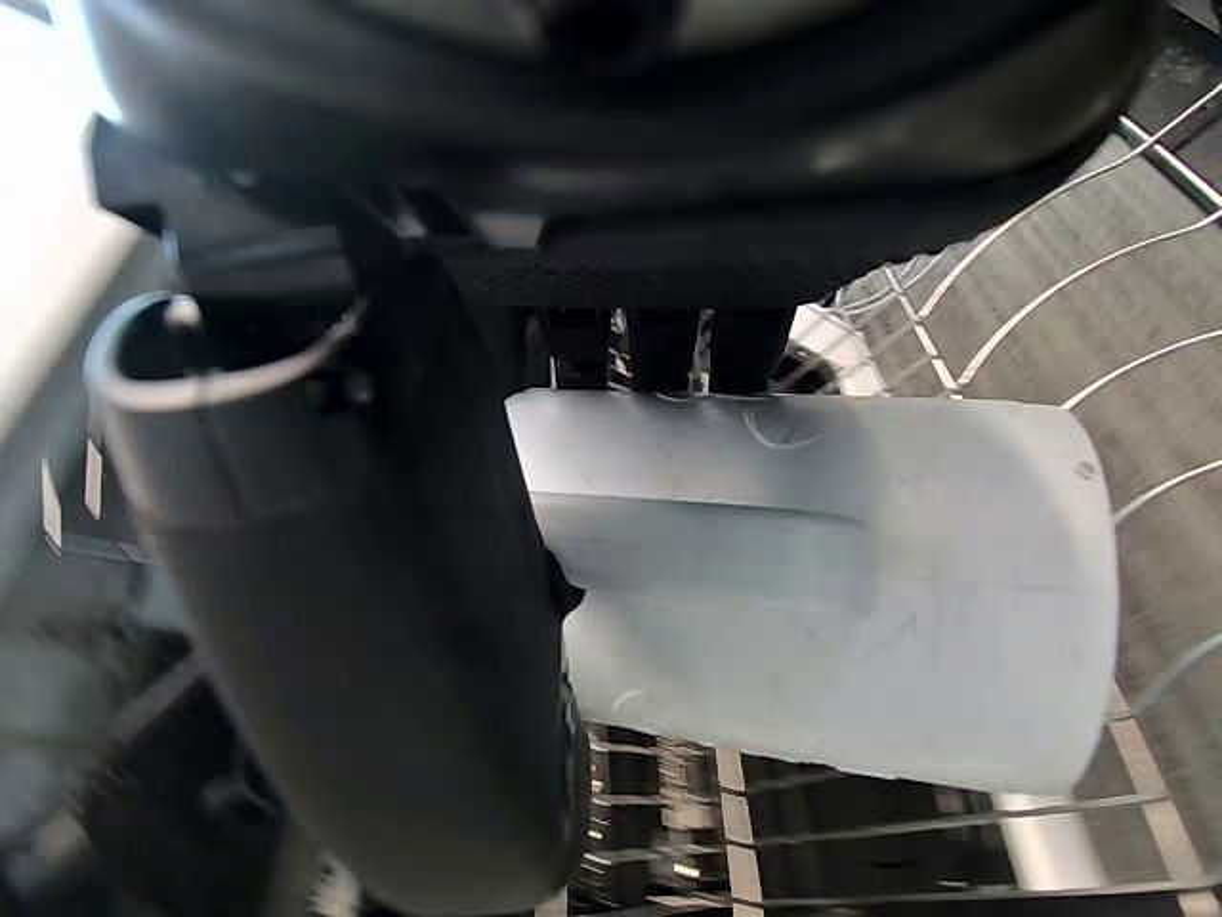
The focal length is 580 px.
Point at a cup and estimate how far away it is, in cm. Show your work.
Position in the image: (821, 583)
Edges: (581, 587), (1117, 598)
Span in pixels = √((1117 - 581)² + (598 - 587)²) = 536 px
Real span ≈ 8.1 cm
Distance from the camera = focal length × real span / span in pixels = 580 × 8.1 / 536 = 8.8 cm
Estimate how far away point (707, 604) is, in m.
0.095
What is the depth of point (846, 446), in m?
0.105
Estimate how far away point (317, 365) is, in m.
0.044
